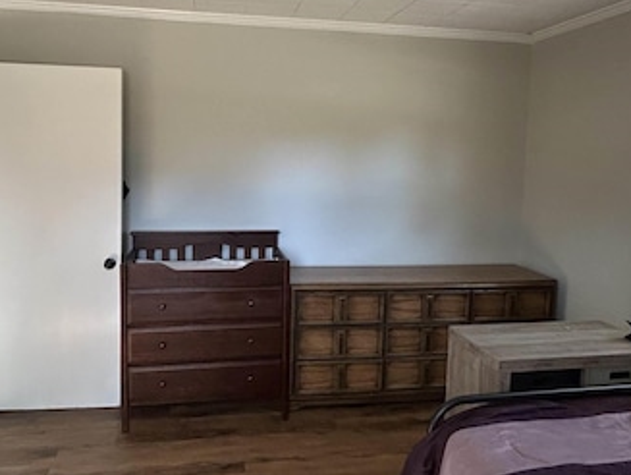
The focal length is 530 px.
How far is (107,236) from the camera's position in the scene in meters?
3.09

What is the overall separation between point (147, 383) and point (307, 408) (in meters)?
0.99

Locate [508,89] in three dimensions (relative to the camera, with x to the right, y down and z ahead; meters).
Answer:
(1.40, -1.09, 3.89)

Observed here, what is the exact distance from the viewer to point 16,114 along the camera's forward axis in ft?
9.39

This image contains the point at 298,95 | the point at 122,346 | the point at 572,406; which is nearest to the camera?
the point at 572,406

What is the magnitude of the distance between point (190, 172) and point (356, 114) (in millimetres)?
1222

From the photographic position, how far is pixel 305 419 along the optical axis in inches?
127

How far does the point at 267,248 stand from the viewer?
11.9ft

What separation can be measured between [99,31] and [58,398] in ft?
7.50

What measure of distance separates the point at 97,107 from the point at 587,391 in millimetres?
2837

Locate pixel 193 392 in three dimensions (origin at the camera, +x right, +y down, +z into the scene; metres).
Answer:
(-0.71, 0.89, 3.10)

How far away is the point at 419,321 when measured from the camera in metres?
3.42

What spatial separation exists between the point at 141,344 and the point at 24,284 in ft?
2.60

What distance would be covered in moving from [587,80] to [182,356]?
2.97m

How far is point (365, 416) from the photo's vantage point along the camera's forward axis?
334cm

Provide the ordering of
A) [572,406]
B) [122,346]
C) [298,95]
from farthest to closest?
[298,95], [122,346], [572,406]

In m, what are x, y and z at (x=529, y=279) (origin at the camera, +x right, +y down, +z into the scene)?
(1.39, 0.26, 3.58)

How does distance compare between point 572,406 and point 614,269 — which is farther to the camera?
point 614,269

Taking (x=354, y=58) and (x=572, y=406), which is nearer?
(x=572, y=406)

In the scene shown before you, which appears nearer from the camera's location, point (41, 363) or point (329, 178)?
point (41, 363)

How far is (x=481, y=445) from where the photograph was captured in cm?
192

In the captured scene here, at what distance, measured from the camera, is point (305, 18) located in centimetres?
342

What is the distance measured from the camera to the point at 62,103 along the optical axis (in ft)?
9.56
